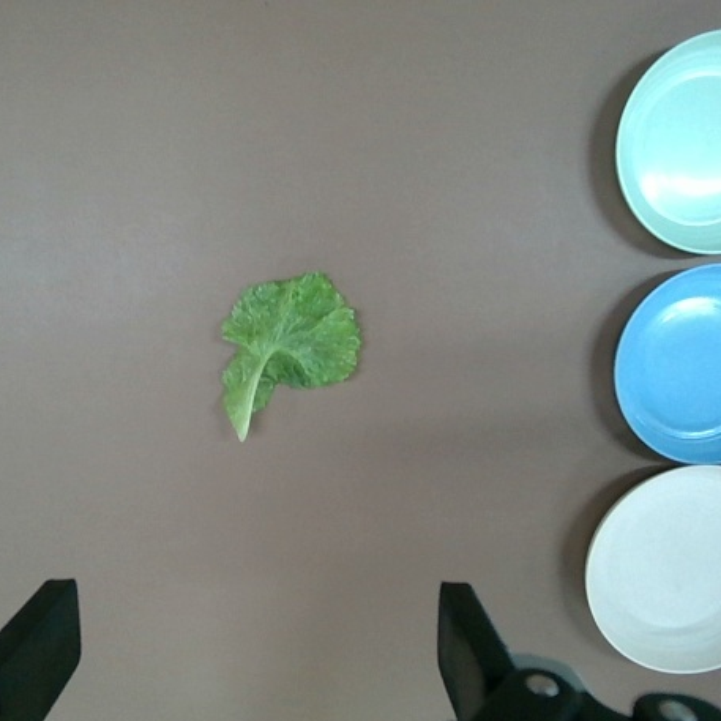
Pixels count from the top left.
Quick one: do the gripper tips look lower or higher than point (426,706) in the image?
higher
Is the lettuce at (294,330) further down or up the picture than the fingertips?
up
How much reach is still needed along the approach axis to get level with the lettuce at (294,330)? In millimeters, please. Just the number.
431
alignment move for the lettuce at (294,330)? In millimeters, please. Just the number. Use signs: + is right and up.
(7, 77)
